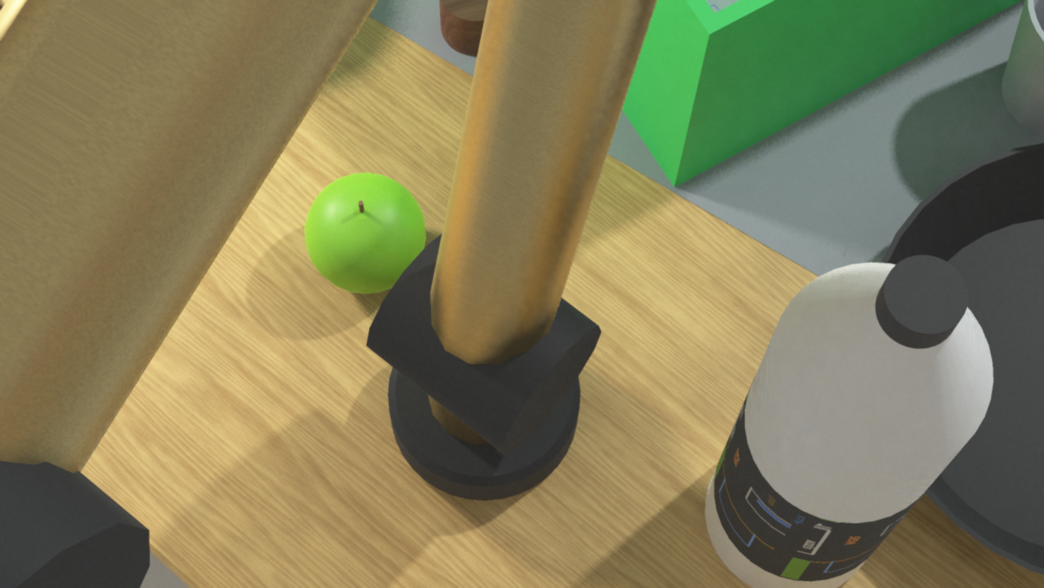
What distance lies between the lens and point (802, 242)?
1.00m

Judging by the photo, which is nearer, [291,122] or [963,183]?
[291,122]

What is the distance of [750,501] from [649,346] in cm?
16.4

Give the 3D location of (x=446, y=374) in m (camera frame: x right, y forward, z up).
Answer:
(-0.034, 0.826, -0.036)

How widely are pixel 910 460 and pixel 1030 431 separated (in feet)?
0.90

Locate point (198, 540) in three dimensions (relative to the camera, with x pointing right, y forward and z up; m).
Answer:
(-0.164, 0.932, -0.125)

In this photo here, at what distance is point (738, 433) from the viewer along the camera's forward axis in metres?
0.82

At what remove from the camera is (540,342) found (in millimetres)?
816

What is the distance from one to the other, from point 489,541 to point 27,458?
2.055ft

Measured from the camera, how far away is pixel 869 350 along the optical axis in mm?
677

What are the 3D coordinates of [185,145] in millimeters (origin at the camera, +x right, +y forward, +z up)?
(-59, 322, 26)

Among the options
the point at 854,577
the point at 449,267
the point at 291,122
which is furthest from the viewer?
the point at 854,577

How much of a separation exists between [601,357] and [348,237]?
14.9 cm

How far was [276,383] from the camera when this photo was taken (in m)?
0.96

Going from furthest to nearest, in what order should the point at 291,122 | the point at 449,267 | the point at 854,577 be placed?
the point at 854,577
the point at 449,267
the point at 291,122

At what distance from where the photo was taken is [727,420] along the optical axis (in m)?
0.96

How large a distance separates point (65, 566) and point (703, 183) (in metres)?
0.73

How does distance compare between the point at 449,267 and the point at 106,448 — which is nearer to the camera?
the point at 449,267

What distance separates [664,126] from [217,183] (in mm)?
660

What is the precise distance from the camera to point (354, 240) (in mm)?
933

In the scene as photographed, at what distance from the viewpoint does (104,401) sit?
0.33 m

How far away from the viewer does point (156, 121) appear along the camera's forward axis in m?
0.32
